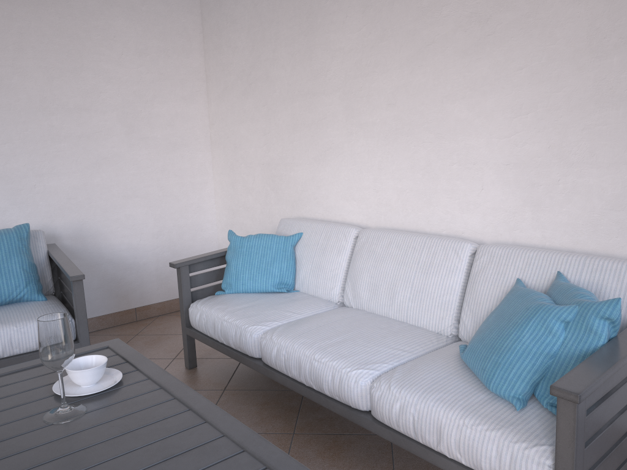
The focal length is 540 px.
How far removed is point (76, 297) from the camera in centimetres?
270

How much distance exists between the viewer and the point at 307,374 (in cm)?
209

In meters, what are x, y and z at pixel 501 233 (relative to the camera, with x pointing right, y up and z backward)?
(0.79, 0.01, -2.28)

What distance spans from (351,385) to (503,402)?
53cm

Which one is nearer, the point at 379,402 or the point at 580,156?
the point at 379,402

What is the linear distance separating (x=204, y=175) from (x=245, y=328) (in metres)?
1.89

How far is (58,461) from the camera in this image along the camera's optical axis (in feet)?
4.22

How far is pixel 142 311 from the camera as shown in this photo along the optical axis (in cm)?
386

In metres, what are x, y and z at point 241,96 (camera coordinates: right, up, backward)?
(-0.48, 0.93, -3.65)

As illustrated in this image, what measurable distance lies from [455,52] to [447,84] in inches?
5.4

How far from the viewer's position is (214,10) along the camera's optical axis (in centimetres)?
377

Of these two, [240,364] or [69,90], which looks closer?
[240,364]

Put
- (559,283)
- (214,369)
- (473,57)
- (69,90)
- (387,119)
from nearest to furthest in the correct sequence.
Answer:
1. (559,283)
2. (473,57)
3. (387,119)
4. (214,369)
5. (69,90)

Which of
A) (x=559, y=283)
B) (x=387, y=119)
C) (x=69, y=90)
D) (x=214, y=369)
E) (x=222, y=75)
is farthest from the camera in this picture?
(x=222, y=75)

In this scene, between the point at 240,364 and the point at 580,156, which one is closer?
the point at 580,156

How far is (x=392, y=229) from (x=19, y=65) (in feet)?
7.89

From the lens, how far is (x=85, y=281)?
141 inches

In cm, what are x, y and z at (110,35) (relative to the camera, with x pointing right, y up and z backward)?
(-132, 130, -353)

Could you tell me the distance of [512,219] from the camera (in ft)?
7.32

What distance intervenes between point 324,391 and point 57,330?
38.6 inches

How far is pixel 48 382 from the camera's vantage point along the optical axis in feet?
5.69

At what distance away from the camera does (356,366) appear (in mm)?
1940

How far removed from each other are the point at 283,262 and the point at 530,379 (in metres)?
1.57
